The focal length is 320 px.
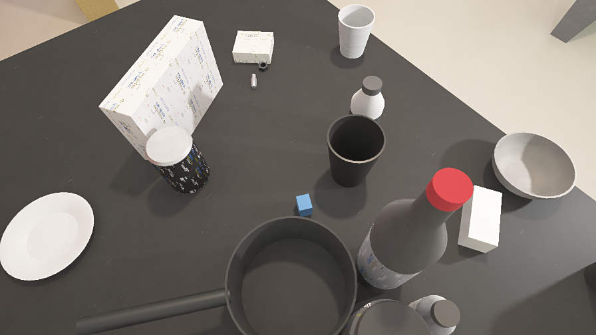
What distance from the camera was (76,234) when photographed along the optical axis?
0.546 m

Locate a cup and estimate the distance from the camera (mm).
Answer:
[354, 35], 669 mm

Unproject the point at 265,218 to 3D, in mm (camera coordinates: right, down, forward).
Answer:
(-55, 87, 555)

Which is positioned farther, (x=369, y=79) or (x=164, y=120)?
(x=164, y=120)

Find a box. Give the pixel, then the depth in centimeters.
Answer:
(165, 84), 52.5 centimeters

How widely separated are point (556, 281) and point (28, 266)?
0.824 m

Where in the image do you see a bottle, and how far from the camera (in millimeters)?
(438, 314), 379 millimeters

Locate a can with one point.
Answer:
(177, 159)

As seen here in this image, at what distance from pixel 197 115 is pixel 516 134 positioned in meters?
0.591

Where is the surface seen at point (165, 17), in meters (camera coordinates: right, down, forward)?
(-0.335, -0.381, 0.821)

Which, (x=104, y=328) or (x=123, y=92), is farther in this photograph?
(x=123, y=92)

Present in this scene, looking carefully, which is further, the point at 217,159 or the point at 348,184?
the point at 217,159

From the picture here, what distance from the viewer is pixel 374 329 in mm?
336

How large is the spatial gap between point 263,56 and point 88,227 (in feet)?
1.552

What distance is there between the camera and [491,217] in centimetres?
50.3

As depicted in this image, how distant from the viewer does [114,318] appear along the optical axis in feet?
1.237

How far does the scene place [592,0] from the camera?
156.1cm

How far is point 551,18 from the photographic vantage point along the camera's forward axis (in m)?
1.847

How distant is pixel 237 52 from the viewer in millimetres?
712

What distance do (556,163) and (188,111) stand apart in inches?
26.10

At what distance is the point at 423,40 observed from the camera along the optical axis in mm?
1790
